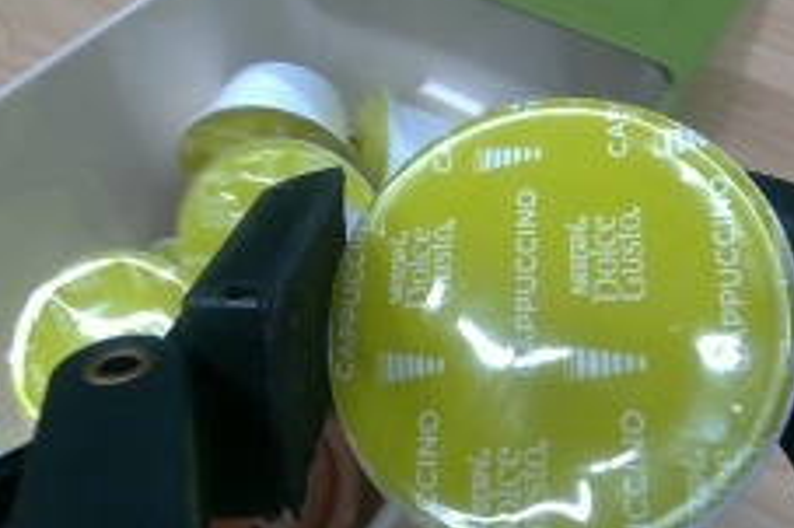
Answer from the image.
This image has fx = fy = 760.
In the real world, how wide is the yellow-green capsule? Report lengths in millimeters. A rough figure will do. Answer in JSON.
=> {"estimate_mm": 51}
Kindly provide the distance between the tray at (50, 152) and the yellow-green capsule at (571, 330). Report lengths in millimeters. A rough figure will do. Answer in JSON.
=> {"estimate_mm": 165}
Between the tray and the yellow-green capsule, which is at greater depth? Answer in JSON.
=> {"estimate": "tray"}
